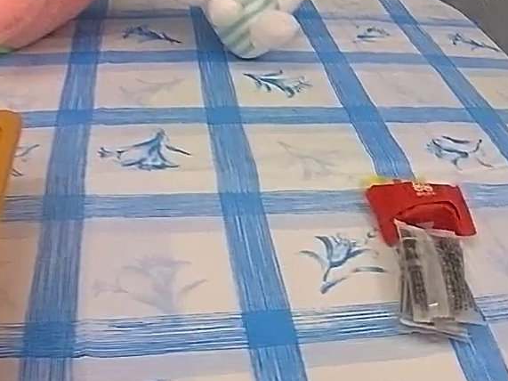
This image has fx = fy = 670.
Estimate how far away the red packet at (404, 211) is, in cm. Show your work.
Physical size: about 6.5 cm
Opposite edges: (371, 215), (466, 204)
Size in the image = sqrt((466 - 371)^2 + (215 - 204)^2) = 96 px
Distance = focal length * physical size / size in the image = 670 * 6.5 / 96 = 45.4 cm
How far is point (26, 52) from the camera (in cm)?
56.6
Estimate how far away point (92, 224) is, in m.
0.402
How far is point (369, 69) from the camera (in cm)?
61.5
